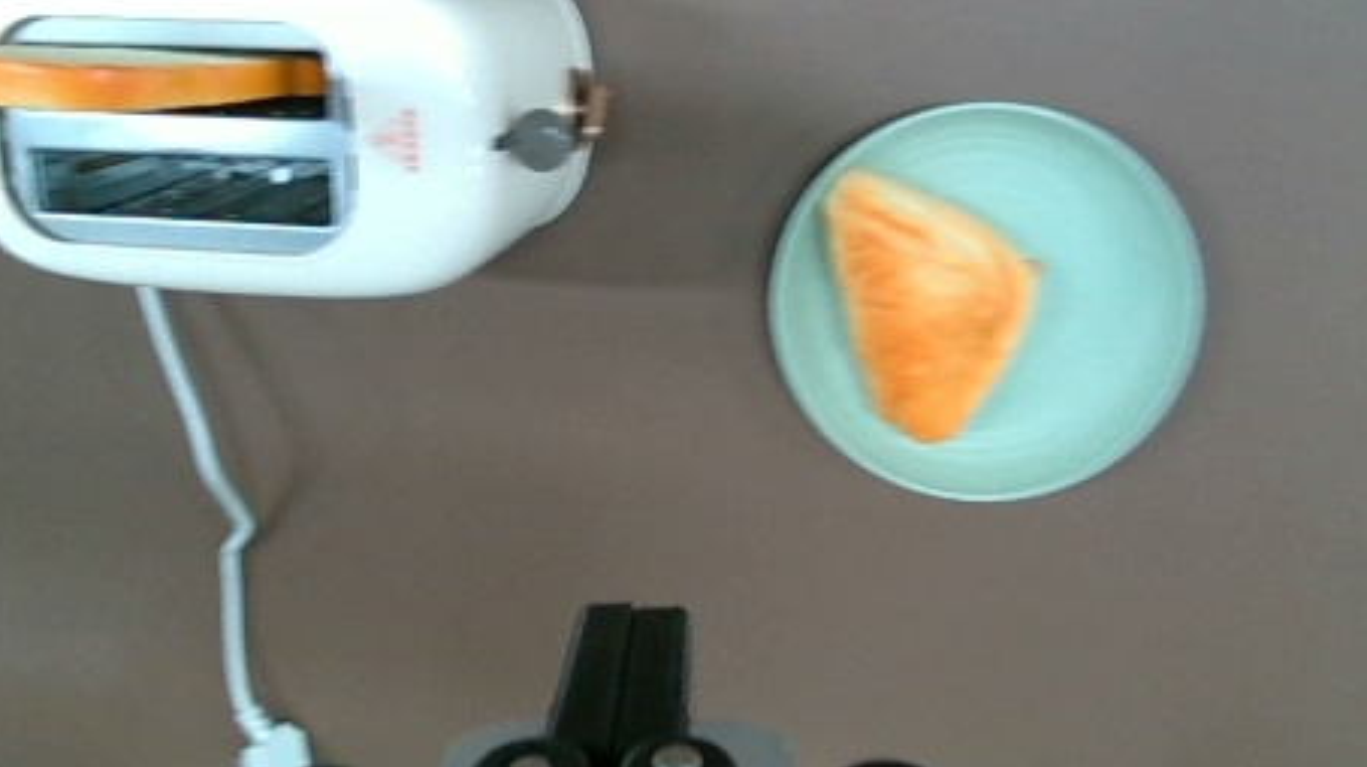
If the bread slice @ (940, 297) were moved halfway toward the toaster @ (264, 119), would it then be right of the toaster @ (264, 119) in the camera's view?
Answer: Yes
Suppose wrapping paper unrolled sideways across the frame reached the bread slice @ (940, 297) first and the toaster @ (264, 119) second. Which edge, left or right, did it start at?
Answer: Right
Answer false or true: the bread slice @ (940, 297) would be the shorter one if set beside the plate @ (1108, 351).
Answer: True
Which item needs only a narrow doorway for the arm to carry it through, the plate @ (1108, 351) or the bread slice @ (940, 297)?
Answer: The bread slice
